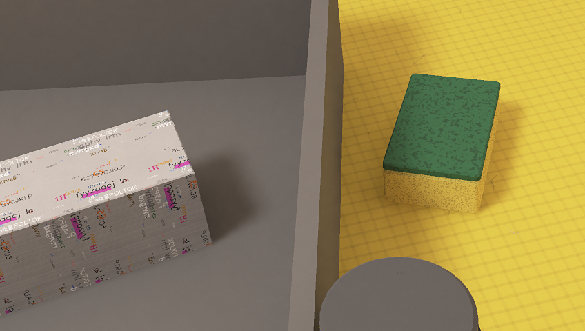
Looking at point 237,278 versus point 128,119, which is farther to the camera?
point 128,119

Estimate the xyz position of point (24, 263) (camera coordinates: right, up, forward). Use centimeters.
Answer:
(-16.2, -5.9, 54.9)

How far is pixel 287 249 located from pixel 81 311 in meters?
0.13

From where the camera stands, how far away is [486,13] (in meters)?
0.75

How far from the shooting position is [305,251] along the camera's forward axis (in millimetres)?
426

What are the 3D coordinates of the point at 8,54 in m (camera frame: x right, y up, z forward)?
(-0.224, 0.088, 0.717)

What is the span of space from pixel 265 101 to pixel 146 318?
0.21 metres

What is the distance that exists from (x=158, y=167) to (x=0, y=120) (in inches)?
8.68

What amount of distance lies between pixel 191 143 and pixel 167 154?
0.348 ft

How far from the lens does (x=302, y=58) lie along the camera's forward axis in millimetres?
704

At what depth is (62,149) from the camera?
0.58 meters

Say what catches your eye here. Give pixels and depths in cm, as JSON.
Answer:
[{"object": "sponge", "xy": [442, 143], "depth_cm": 59.3}]

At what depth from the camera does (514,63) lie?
27.64 inches

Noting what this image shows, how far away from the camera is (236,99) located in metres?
0.70

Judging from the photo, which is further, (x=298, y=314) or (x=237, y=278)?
(x=237, y=278)

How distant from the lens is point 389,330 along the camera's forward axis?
356 millimetres

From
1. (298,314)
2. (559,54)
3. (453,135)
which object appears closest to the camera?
(298,314)

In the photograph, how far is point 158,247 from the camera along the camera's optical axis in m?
0.58
